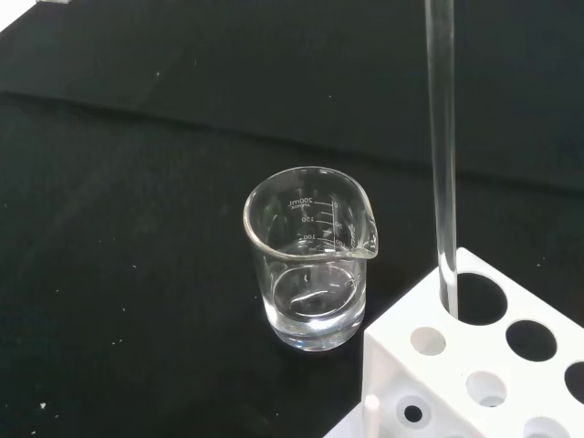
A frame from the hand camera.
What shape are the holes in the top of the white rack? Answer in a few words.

Round, like circles

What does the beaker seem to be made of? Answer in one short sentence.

The beaker seems to be made of clear glass.

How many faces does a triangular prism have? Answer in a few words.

Five faces

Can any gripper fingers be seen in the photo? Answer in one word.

No

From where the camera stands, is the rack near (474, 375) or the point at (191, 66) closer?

rack near (474, 375)

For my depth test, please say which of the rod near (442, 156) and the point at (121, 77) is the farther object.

point at (121, 77)

